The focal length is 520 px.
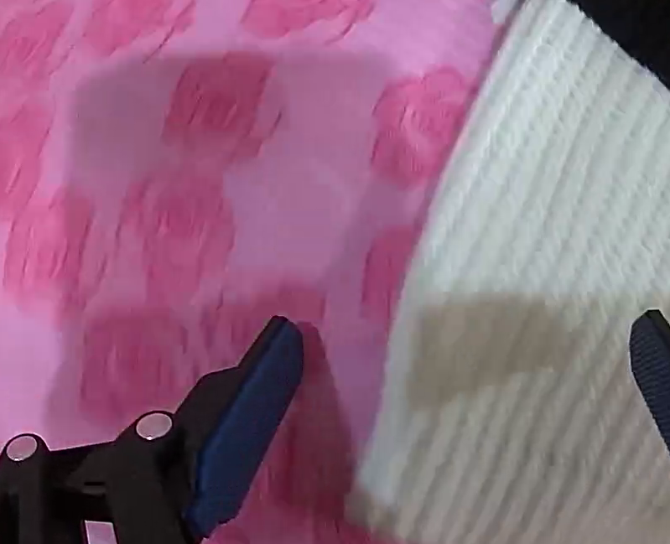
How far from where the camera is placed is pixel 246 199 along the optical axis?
5.10 inches

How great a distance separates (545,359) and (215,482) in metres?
0.090

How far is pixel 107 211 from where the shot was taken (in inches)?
4.89

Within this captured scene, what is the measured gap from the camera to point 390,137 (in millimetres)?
134

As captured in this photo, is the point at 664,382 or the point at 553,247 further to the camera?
the point at 553,247

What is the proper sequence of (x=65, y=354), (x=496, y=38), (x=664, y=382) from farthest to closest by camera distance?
(x=496, y=38)
(x=65, y=354)
(x=664, y=382)

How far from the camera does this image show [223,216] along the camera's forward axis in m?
0.128

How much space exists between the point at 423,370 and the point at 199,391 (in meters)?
0.058

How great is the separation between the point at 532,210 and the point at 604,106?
0.134 feet

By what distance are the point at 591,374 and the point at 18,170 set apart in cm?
16.6

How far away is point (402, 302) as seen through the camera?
0.129 metres

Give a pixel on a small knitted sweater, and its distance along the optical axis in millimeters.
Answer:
(597, 223), 128 millimeters

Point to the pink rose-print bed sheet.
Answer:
(169, 11)

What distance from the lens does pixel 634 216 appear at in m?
0.129

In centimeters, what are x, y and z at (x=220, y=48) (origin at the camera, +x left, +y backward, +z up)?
(3.4, -13.2, 6.0)

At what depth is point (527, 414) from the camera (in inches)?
5.00

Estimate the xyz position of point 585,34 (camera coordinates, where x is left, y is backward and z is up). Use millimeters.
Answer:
(-73, -129, 70)

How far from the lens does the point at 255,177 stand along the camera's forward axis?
0.427 ft

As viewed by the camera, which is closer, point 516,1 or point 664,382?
point 664,382
